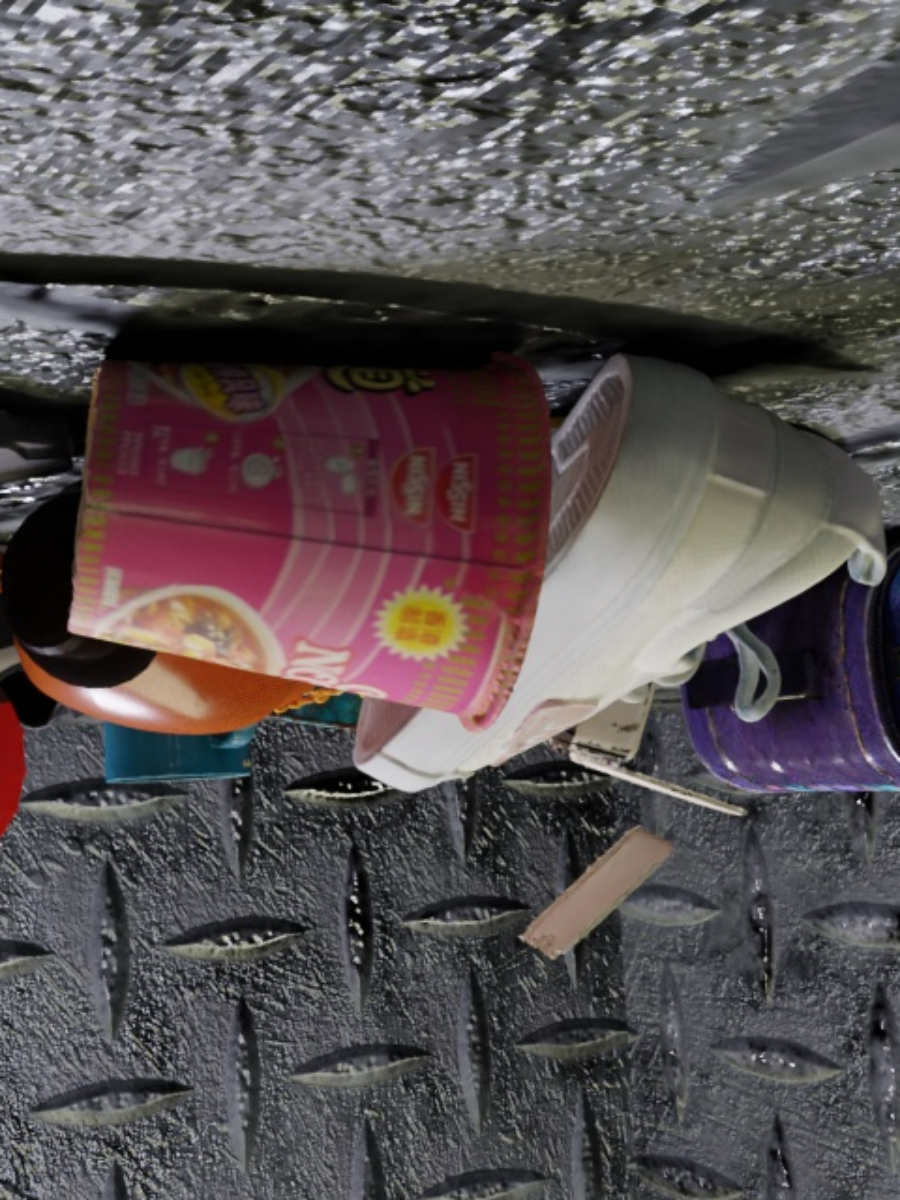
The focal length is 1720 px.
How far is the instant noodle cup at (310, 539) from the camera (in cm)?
43.8
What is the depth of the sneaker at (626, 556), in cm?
53.0
